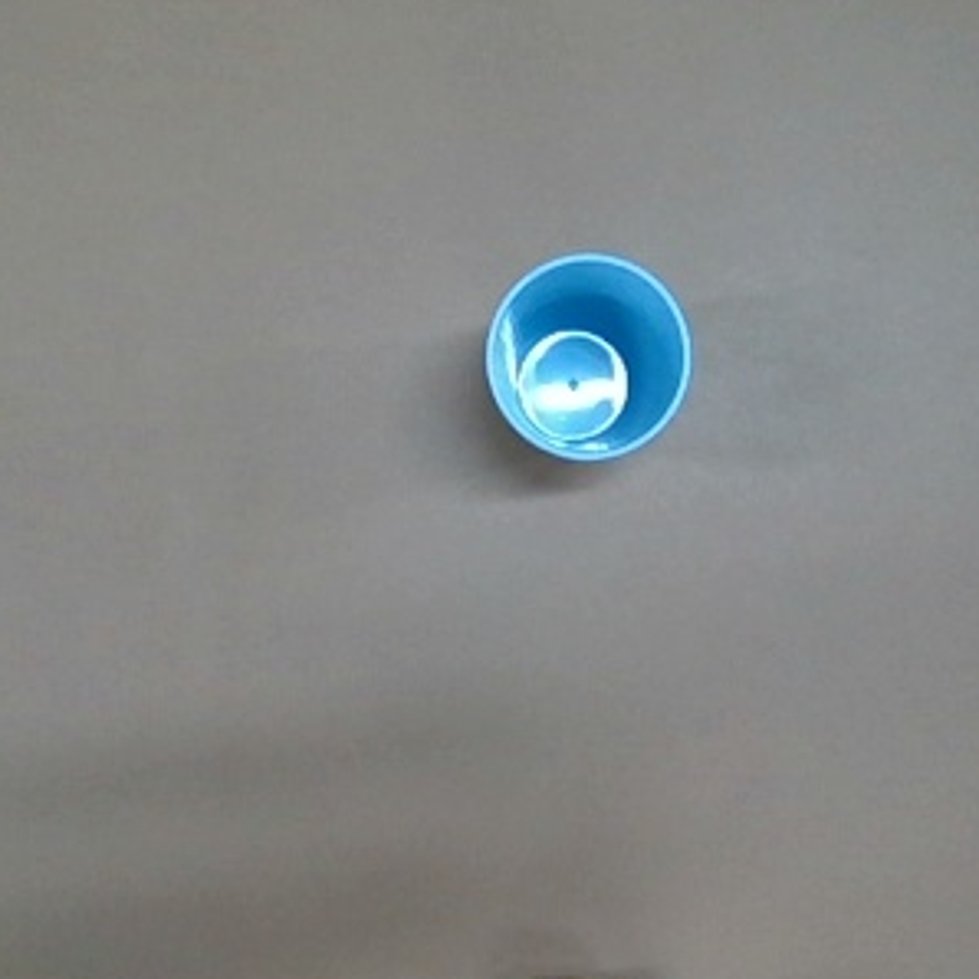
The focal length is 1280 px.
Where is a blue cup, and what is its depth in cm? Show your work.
Position in the image: (589, 356)
Edges: (497, 311), (679, 402)
Span in pixels = sqrt((679 - 497)**2 + (402 - 311)**2) = 203 px
True span ~ 8.7 cm
Distance = focal length * true span / span in pixels = 1280 * 8.7 / 203 = 54.9 cm
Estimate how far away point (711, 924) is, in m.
0.651
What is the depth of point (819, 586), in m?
0.631
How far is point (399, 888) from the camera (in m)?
0.651
